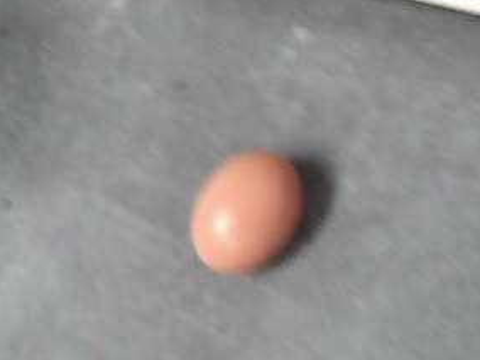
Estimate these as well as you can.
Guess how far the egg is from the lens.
329 mm.

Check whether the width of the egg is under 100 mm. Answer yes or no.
Yes.

